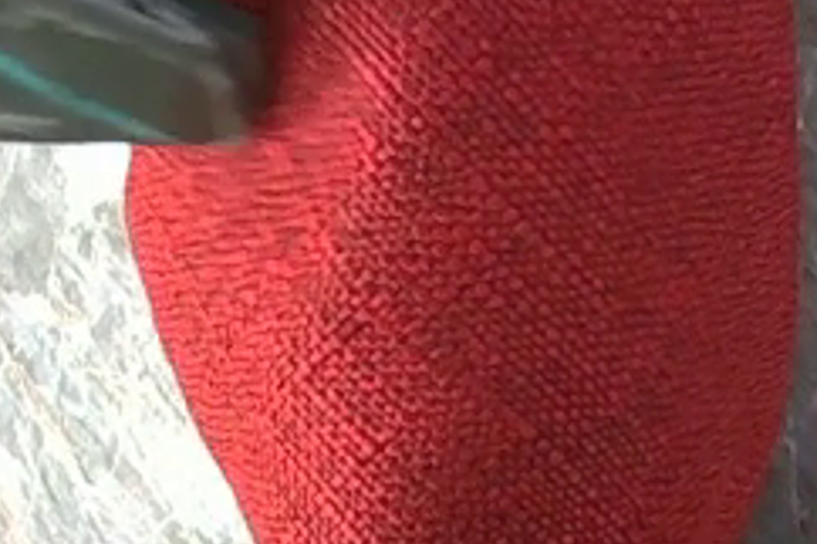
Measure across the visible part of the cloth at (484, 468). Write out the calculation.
Real size ≈ 4.6 cm
Edges: (229, 470), (766, 467)
Size in the image = √((766 − 229)² + (470 − 467)²) = 537 px
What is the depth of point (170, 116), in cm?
9.5
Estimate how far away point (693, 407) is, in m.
0.106
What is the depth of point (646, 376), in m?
0.103
